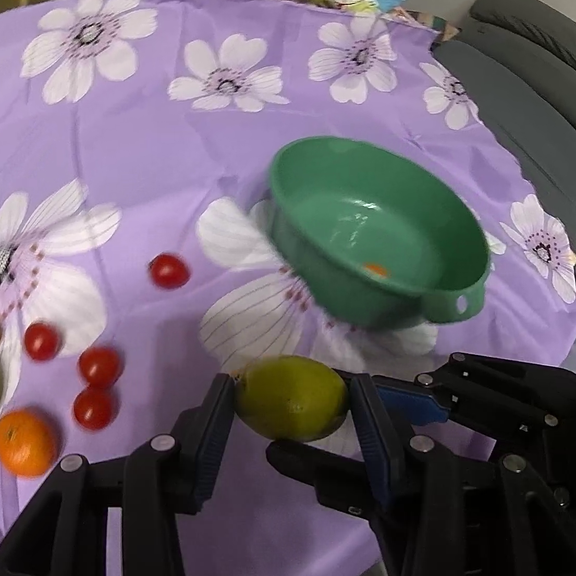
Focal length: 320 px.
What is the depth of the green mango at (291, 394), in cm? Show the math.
Physical size ≈ 3.1 cm
Edges: (291, 355), (291, 440)
Size in the image = 440 - 355 = 85 px
Distance from the camera = focal length · physical size / size in the image = 320 · 3.1 / 85 = 11.7 cm
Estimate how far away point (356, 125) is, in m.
0.568
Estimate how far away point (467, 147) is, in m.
0.579
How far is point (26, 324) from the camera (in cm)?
18.0
